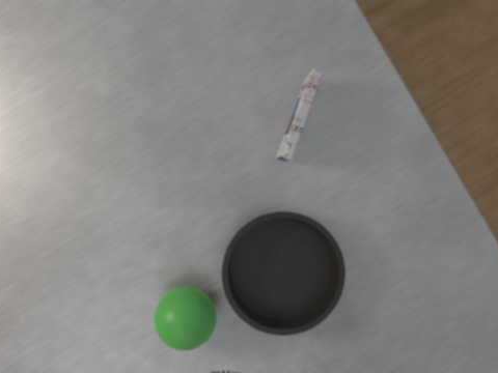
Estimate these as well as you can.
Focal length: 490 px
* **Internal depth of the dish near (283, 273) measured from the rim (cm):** 1.8 cm
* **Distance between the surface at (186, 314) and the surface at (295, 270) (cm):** 8.1 cm
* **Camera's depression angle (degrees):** 87°
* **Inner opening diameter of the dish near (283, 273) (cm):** 7.2 cm
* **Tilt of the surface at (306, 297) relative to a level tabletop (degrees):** 0°
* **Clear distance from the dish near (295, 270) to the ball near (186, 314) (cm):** 1.0 cm
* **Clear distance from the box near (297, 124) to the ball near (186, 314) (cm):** 10.0 cm
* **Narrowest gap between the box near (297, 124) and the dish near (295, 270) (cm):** 3.3 cm
